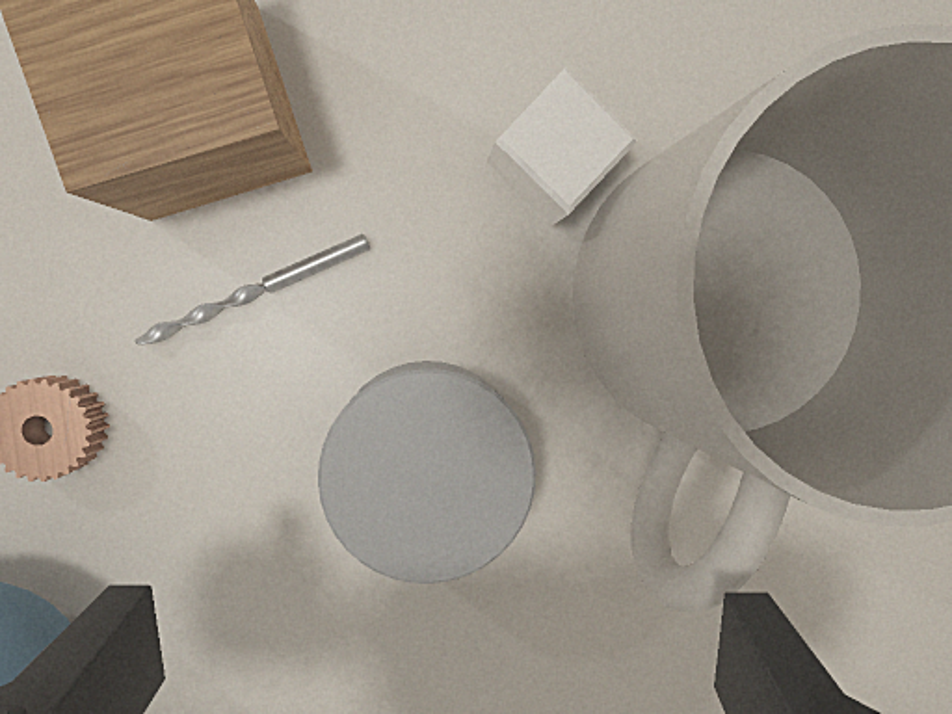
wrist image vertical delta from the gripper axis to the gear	1.2 cm up
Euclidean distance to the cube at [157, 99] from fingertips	12.8 cm
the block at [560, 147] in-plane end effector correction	2.8 cm to the right, 9.0 cm up
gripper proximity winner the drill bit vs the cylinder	the cylinder
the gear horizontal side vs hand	left
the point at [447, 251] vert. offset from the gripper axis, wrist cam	6.0 cm up
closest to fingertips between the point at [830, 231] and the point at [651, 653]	the point at [651, 653]
